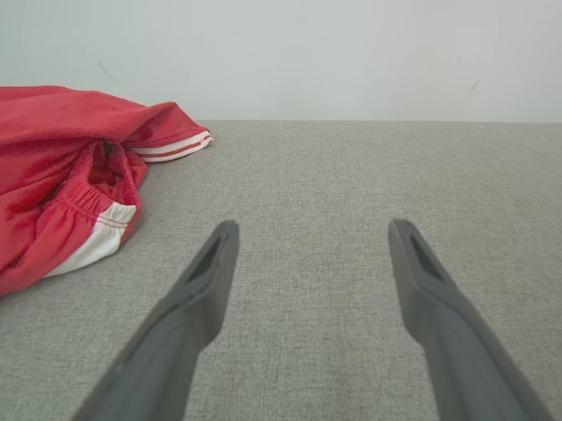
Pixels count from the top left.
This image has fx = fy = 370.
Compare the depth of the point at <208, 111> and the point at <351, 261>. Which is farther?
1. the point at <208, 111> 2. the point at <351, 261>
1
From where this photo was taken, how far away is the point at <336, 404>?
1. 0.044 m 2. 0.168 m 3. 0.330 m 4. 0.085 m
2
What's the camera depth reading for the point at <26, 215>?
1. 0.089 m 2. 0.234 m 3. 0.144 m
2
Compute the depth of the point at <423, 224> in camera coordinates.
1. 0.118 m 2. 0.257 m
2
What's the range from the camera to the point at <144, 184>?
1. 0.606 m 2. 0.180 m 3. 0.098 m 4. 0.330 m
4
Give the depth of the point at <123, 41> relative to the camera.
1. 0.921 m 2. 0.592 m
2
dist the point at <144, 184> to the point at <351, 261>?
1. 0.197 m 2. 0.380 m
1
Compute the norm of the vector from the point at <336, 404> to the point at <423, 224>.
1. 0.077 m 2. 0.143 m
2
